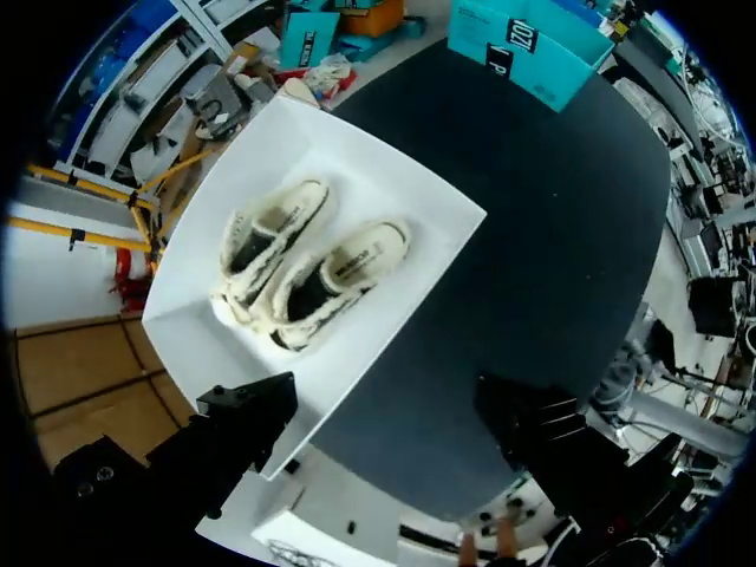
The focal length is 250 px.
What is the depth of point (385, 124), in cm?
35.2
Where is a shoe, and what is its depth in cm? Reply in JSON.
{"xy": [321, 286], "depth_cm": 27.3}
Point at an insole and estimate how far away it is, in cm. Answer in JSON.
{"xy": [373, 251], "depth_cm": 31.5}
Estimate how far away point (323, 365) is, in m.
0.346
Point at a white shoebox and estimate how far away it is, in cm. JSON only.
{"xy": [292, 142], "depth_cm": 31.6}
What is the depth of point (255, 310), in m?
0.273
